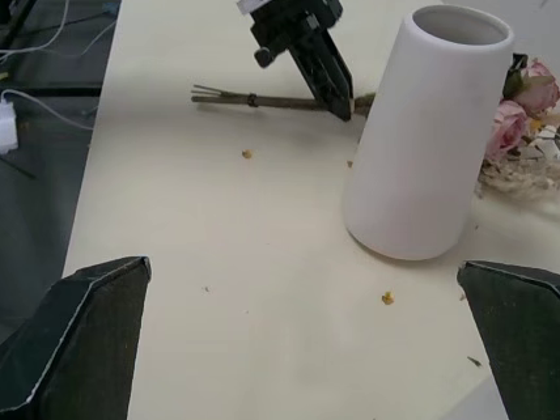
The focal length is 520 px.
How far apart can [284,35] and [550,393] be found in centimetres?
34.5

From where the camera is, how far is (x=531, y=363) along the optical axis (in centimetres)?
8.0

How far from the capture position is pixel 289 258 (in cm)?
33.2

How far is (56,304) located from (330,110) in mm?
373

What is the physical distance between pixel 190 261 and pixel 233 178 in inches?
3.41

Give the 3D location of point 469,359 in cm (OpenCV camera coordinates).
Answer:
(10.6, 8.4, 28.9)

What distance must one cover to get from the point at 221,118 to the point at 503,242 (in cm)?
24.2

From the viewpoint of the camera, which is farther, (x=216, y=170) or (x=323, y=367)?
(x=216, y=170)

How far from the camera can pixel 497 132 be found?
375 mm

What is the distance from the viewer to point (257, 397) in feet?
0.852

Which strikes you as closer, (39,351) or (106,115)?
(39,351)

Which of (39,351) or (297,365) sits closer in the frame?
(39,351)

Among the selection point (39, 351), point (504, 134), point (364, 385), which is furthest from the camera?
point (504, 134)

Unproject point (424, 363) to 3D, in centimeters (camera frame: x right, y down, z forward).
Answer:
(8.0, 8.5, 28.4)

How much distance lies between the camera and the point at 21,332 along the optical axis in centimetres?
6.5

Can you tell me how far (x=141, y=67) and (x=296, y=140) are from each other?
0.591ft

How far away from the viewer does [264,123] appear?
1.448 ft

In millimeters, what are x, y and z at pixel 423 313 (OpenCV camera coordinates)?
(86, 62, 310)

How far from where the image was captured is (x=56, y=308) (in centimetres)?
6.9

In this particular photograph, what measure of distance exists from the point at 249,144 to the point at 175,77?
0.123m

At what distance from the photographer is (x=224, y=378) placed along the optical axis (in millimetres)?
265

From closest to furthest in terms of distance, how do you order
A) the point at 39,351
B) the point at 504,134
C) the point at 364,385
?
the point at 39,351, the point at 364,385, the point at 504,134

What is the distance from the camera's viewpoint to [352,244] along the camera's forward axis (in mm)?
345
